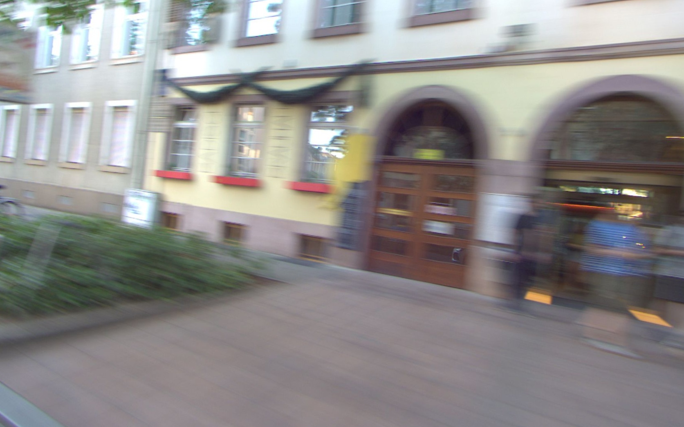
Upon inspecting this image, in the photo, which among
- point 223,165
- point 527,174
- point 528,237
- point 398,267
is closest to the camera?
point 528,237

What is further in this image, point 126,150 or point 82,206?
point 82,206

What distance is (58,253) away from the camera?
16.5 ft

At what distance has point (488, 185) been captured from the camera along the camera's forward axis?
7.59 m

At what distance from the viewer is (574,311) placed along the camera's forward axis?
6867 mm

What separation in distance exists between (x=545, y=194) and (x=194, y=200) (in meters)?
9.21

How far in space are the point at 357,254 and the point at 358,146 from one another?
228 centimetres

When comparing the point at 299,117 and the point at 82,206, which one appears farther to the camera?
the point at 82,206

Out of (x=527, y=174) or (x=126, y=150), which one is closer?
(x=527, y=174)

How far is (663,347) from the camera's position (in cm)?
527

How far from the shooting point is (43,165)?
49.8 feet

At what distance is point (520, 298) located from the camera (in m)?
6.32

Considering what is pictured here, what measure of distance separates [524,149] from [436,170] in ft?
5.63

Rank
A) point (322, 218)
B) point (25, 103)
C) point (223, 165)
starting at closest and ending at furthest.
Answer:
point (25, 103) → point (322, 218) → point (223, 165)

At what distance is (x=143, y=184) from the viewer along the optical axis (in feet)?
40.7

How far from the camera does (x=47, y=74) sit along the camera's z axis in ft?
50.8

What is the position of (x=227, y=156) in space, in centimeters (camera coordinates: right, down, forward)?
(-307, -147, 1083)

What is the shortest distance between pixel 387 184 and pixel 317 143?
2.13m

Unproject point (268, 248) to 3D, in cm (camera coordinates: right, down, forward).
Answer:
(-181, 83, 994)

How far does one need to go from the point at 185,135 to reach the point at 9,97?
23.2 ft

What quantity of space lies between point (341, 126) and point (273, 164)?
1.97 m

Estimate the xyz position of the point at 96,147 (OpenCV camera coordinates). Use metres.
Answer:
(-8.33, -2.16, 13.68)

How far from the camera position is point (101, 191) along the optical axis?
1342 cm
